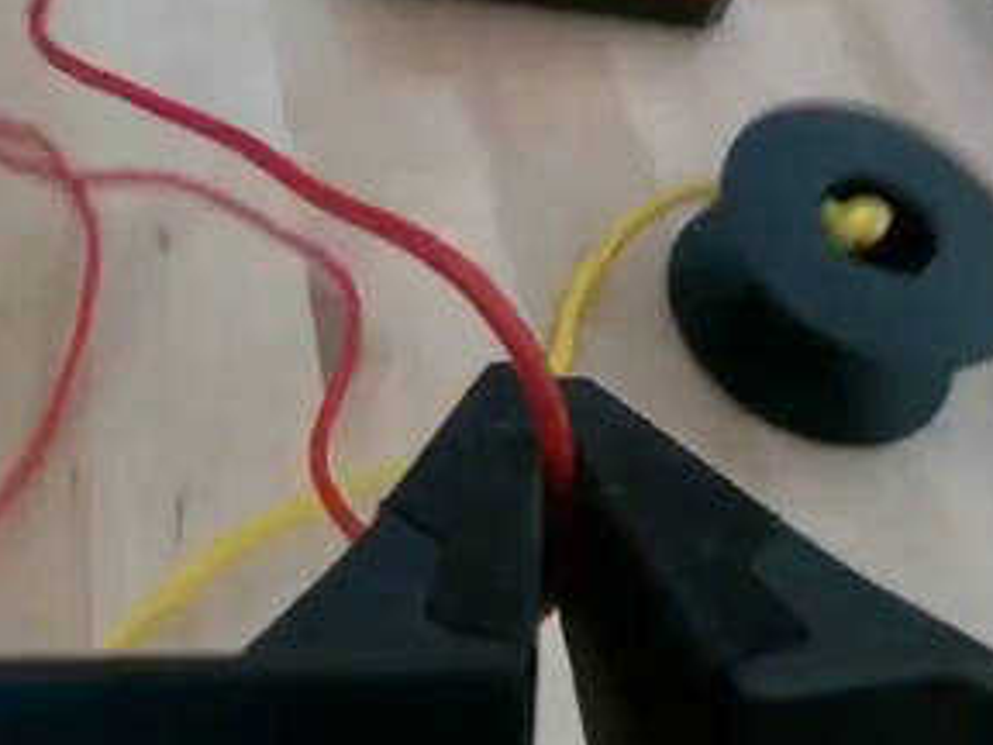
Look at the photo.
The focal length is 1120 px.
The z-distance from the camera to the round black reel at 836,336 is 8.2 inches.
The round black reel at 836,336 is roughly 2.2 inches across.
